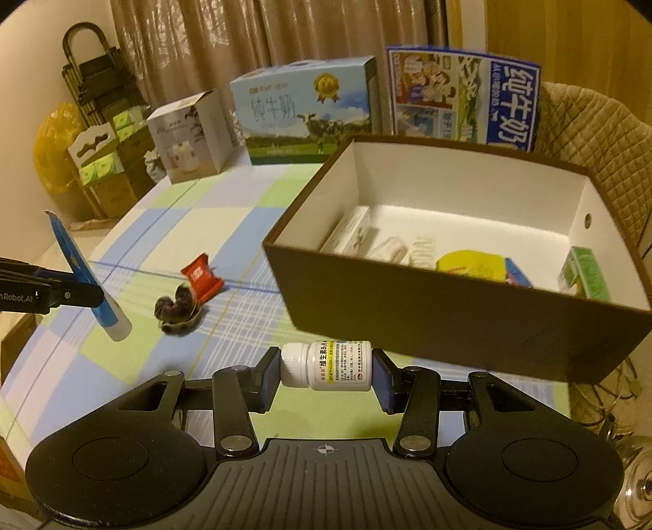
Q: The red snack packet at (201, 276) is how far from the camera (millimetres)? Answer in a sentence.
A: The camera depth at the red snack packet at (201, 276) is 374 millimeters.
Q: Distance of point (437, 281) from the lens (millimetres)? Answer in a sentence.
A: The camera is separated from point (437, 281) by 195 millimeters.
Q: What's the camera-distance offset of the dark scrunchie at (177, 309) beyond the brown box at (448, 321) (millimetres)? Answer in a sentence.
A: The range offset of the dark scrunchie at (177, 309) beyond the brown box at (448, 321) is 107 millimeters.
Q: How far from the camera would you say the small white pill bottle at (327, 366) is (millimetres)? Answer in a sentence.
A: The distance between the lens and the small white pill bottle at (327, 366) is 130 millimeters.
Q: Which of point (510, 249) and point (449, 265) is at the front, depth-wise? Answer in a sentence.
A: In the comparison between point (510, 249) and point (449, 265), the closer to the camera is point (449, 265).
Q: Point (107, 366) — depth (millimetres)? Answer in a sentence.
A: The camera depth at point (107, 366) is 315 millimeters.
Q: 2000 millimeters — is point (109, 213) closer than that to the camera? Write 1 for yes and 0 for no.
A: 1
